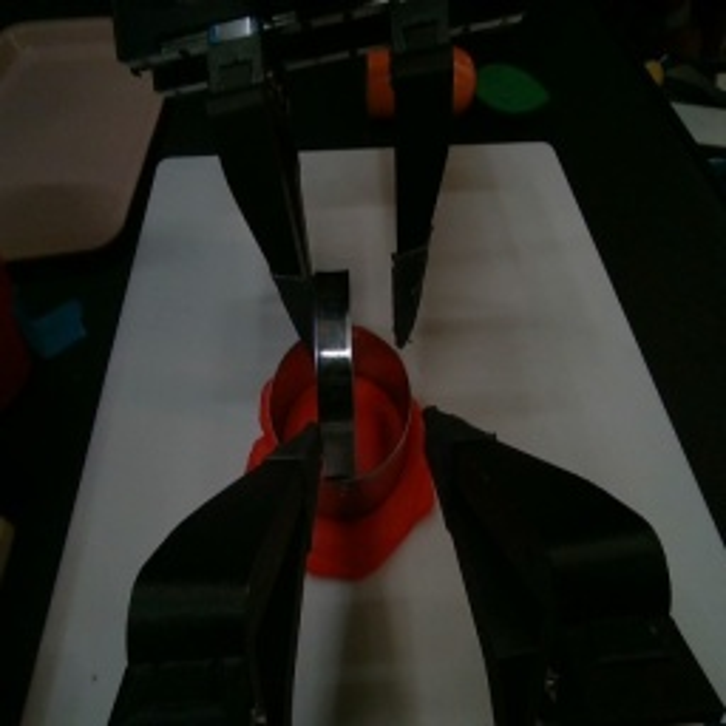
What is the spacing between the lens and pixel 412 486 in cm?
17.8

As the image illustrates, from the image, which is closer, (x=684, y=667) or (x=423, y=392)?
(x=684, y=667)

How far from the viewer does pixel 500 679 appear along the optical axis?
100 millimetres

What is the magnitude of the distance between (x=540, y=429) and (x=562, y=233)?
0.108m

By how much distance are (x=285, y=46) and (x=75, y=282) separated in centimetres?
16.2

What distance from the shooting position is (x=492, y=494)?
9.6cm

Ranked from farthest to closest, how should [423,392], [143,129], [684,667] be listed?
[143,129]
[423,392]
[684,667]

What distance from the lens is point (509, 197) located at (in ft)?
0.910

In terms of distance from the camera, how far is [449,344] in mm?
223

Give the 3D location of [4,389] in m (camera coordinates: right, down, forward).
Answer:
(-0.163, 0.007, 0.197)

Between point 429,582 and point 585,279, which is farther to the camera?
point 585,279

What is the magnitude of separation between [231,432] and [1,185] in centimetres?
21.3

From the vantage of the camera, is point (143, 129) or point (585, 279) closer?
point (585, 279)

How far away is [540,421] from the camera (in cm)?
20.4

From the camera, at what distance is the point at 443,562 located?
0.174 metres

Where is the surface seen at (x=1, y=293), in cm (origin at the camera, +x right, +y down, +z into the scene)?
(-15.8, -2.4, 18.9)

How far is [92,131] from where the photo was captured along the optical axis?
0.302m

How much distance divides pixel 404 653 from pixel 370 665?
13 mm

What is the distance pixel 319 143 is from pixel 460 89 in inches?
3.88

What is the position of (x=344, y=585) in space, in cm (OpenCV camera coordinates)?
(-0.8, 6.2, 16.9)

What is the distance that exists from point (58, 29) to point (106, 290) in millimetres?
244

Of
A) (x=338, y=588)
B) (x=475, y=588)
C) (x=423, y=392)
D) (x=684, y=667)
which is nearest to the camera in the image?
(x=684, y=667)

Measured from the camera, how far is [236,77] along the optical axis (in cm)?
14.0
